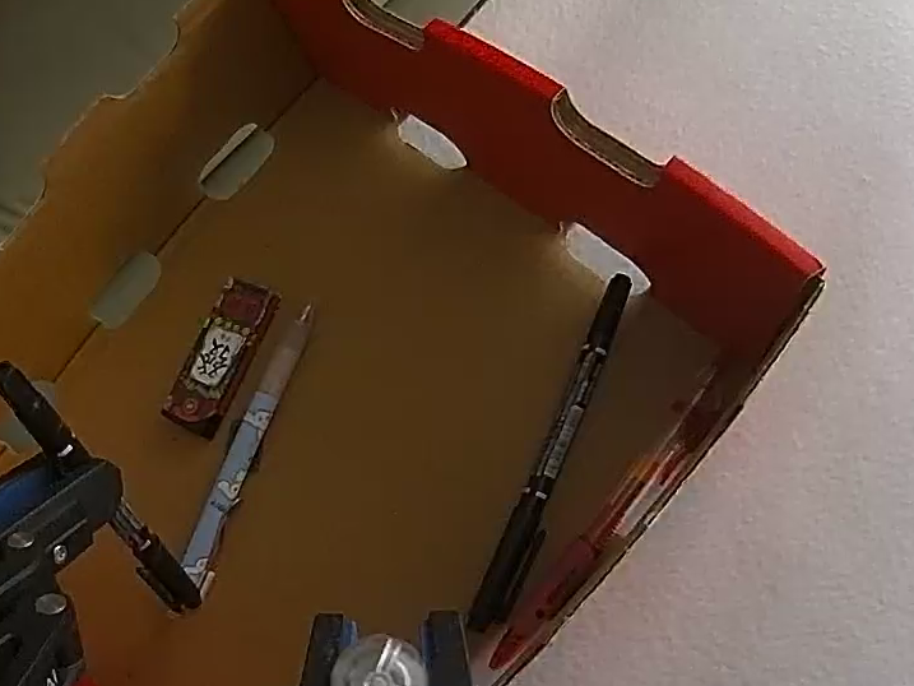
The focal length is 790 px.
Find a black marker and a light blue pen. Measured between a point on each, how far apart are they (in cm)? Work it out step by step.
Black marker: at (519, 543), depth ≈ 26.2 cm
Light blue pen: at (278, 371), depth ≈ 30.2 cm
Offset across the image ≈ 10.6 cm
Depth offset = 30.2 − 26.2 = 4.0 cm
Straight-line distance = √(offset across the image² + depth offset²) = √(10.6² + 4.0²) = 11.3 cm
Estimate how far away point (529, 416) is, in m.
0.278
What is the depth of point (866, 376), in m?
0.250
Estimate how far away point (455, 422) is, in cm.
28.5
